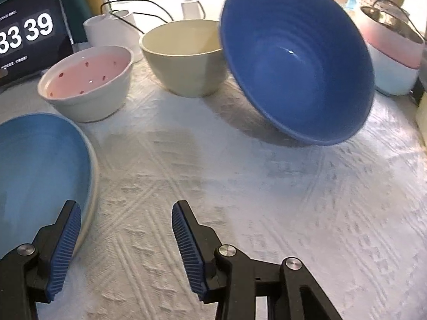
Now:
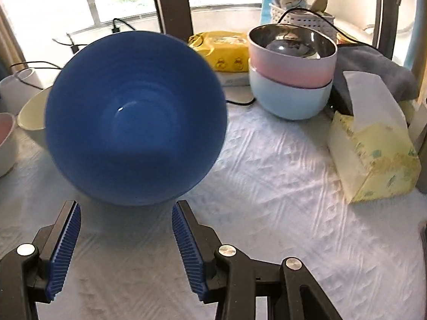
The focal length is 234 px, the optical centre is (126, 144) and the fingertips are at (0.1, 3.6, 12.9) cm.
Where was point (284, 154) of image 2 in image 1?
[390, 122]
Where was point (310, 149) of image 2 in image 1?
[405, 121]
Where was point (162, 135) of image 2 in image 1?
[302, 88]
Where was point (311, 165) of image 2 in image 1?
[409, 135]
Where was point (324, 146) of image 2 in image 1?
[413, 121]
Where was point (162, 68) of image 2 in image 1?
[309, 21]
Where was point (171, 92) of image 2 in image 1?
[311, 48]
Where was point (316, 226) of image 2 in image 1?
[420, 184]
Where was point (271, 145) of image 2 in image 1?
[380, 112]
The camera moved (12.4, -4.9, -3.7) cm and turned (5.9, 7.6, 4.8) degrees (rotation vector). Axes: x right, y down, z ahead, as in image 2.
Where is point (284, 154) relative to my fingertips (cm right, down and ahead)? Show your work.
In image 1: (390, 122)
Lens distortion: too large to triangulate
Depth ≈ 22.3 cm
Right of the camera ≈ 18.1 cm
Down from the camera ≈ 1.2 cm
From the fingertips = (right, down, depth) − fingertips = (18.1, 1.2, 22.3) − (0.1, 3.6, 12.9) = (18.0, -2.4, 9.4) cm
Is that point where the fingertips would close? no
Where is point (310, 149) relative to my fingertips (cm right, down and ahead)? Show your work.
In image 1: (405, 121)
Lens distortion: too large to triangulate
Depth ≈ 21.4 cm
Right of the camera ≈ 21.9 cm
Down from the camera ≈ 0.6 cm
From the fingertips = (right, down, depth) − fingertips = (21.9, 0.6, 21.4) − (0.1, 3.6, 12.9) = (21.8, -3.0, 8.5) cm
Is that point where the fingertips would close? no
